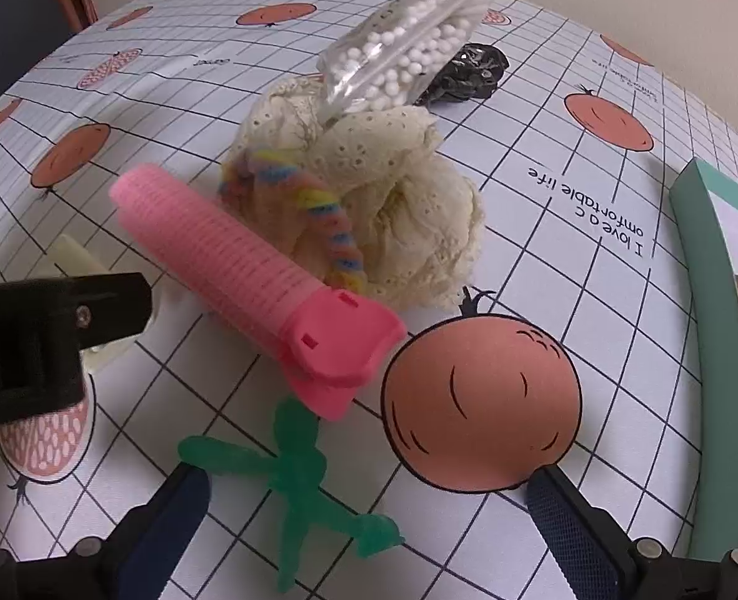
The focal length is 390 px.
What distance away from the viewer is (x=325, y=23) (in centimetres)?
25.3

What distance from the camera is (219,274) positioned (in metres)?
0.096

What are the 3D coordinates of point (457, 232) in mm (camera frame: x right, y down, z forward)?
(28, -22, 121)

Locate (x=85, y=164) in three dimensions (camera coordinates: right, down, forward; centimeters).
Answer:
(-17.4, -9.2, 18.2)

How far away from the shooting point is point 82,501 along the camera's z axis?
0.098m

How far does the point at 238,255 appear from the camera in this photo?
0.098 m

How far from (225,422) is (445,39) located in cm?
15.5

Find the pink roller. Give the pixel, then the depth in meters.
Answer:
[246,269], 0.096 meters

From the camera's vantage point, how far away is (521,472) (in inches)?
4.20

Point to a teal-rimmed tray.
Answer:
(702, 263)

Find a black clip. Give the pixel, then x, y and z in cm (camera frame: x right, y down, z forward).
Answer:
[465, 75], at (4.6, -11.1, 16.1)

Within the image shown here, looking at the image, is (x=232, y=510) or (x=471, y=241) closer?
(x=232, y=510)

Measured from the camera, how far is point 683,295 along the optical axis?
0.140 metres

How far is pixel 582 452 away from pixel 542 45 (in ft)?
1.039

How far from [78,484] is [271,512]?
0.080 meters

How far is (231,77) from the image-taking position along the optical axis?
213 mm

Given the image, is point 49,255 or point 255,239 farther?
point 49,255

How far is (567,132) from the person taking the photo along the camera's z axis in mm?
188

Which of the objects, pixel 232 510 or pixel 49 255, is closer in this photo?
pixel 232 510

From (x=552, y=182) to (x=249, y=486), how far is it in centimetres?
18.2
